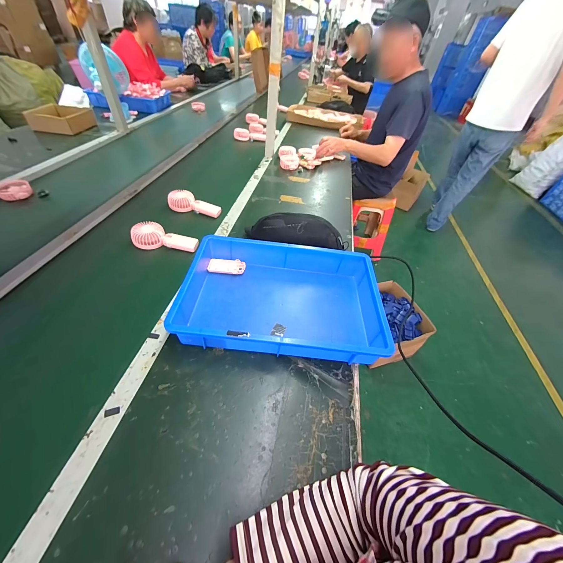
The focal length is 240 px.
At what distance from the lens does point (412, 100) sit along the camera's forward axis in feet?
3.636

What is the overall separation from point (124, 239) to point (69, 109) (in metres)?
1.188

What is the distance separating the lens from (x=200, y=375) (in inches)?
18.29

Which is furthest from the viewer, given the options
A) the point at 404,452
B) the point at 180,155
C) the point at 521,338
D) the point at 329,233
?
the point at 521,338

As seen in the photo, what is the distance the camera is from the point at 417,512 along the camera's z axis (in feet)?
0.764

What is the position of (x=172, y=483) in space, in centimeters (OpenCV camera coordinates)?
(-15.8, 29.2, 35.4)

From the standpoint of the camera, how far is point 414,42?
106.9cm

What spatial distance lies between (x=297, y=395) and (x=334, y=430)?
3.27 inches

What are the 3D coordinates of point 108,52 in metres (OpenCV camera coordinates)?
(-0.847, -1.120, 1.197)

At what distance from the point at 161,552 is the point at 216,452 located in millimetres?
116

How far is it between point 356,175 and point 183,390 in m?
1.476

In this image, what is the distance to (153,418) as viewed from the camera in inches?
15.99

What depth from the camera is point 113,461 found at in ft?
1.184

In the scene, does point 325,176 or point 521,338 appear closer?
point 325,176

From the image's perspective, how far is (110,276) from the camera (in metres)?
0.601

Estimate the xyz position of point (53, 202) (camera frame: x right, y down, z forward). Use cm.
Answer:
(-79.6, -27.6, 85.6)

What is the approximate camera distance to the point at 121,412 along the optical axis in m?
0.407

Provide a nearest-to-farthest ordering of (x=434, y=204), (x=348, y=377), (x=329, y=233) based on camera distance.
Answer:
(x=348, y=377) < (x=329, y=233) < (x=434, y=204)

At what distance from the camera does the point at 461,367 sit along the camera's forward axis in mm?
1297

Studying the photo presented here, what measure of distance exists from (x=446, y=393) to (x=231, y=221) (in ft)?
4.281

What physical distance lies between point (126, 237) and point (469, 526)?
2.785ft

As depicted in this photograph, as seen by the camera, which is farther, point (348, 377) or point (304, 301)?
point (304, 301)
